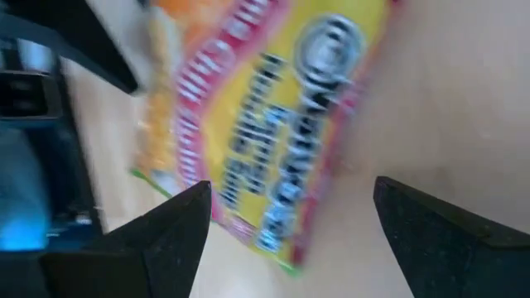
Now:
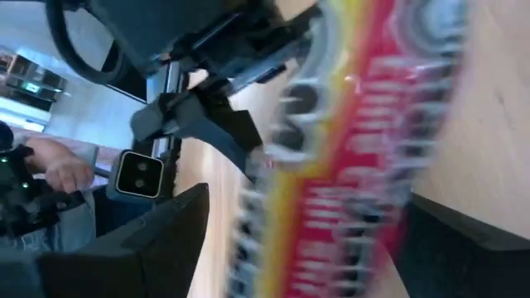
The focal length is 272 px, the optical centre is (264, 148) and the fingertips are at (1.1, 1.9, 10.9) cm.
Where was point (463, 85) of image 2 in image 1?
out of view
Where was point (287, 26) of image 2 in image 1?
out of view
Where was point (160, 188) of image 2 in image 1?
[49, 104]
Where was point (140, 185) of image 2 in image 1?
[25, 107]
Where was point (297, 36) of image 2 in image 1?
out of view
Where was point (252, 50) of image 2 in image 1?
out of view
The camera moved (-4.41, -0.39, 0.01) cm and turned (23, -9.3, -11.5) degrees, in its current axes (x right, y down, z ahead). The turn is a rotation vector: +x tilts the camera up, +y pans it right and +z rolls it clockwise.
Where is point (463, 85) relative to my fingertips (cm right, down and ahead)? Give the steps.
In image 1: out of view, so can't triangulate
Depth ≈ 13.4 cm
Right of the camera = (x − centre x) × depth / focal length = (463 − 264) × 13.4 / 272 = 9.8 cm
Down from the camera = (y − centre y) × depth / focal length = (85 − 148) × 13.4 / 272 = -3.1 cm
From the fingertips = (right, down, depth) − fingertips = (9.8, -3.1, 13.4) − (1.1, 1.9, 10.9) = (8.7, -5.0, 2.5) cm
Would closing now pinch that exact spot? no
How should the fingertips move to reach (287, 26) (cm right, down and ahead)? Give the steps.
In image 1: out of view, so can't triangulate
Depth ≈ 14.4 cm
Right of the camera = (x − centre x) × depth / focal length = (287 − 264) × 14.4 / 272 = 1.2 cm
Down from the camera = (y − centre y) × depth / focal length = (26 − 148) × 14.4 / 272 = -6.5 cm
From the fingertips = (right, down, depth) − fingertips = (1.2, -6.5, 14.4) − (1.1, 1.9, 10.9) = (0.1, -8.4, 3.5) cm
Would closing now pinch that exact spot? no
